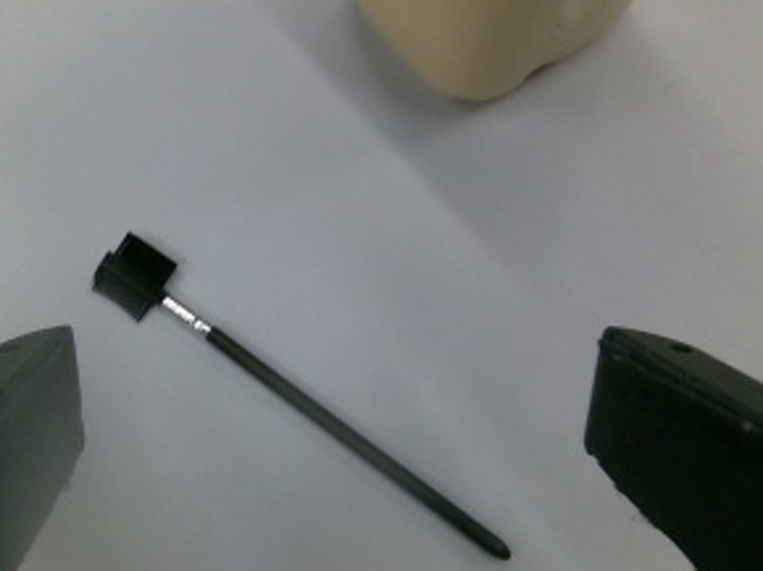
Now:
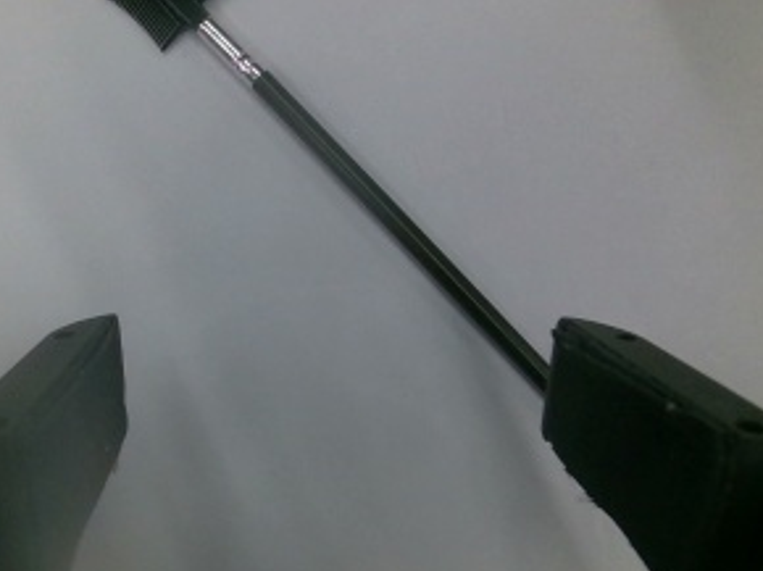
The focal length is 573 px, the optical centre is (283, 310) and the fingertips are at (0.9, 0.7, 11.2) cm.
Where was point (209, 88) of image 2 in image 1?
[173, 343]
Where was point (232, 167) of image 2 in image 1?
[198, 399]
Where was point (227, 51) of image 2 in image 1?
[184, 317]
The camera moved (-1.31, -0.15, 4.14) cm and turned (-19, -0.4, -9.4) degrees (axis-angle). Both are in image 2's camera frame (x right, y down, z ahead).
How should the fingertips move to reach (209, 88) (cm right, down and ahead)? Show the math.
Match in image 1: (173, 343)
Lens distortion: small
Without the rotation = (173, 343) rotated by (19, 0.4, 9.4) degrees = (185, 131)
Disparity in y = 131 − 88 = 43 px
Pixels from centre = 131 − 310 = -179 px
Depth = (focal length × move down − pixels from centre × move ahead) / disparity = (573 × (-0.15) − (-179) × 4.14) / 43 = (-85.95 − (-741.06)) / 43 = 655.11 / 43 = 15.2 cm
Right of the camera = (x − centre x) × depth / focal length = (209 − 283) × 15.2 / 573 = -2.0 cm
Down from the camera = (y − centre y) × depth / focal length = (88 − 310) × 15.2 / 573 = -5.9 cm
From the fingertips = (right, down, depth) − fingertips = (-2.0, -5.9, 15.2) − (0.9, 0.7, 11.2) = (-2.9, -6.6, 4.0) cm
Between the fingers? no
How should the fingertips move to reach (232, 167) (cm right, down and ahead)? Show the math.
Match in image 1: (198, 399)
Lens distortion: small
Without the rotation = (198, 399) rotated by (19, 0.4, 9.4) degrees = (204, 193)
Disparity in x = 204 − 232 = -28 px
Pixels from centre = 204 − 283 = -79 px
Depth = (focal length × move right − pixels from centre × move ahead) / disparity = (573 × (-1.31) − (-79) × 4.14) / (-28) = (-750.63 − (-327.06)) / (-28) = -423.57 / (-28) = 15.1 cm
Right of the camera = (x − centre x) × depth / focal length = (232 − 283) × 15.1 / 573 = -1.3 cm
Down from the camera = (y − centre y) × depth / focal length = (167 − 310) × 15.1 / 573 = -3.8 cm
From the fingertips = (right, down, depth) − fingertips = (-1.3, -3.8, 15.1) − (0.9, 0.7, 11.2) = (-2.2, -4.5, 3.9) cm
Between the fingers? no
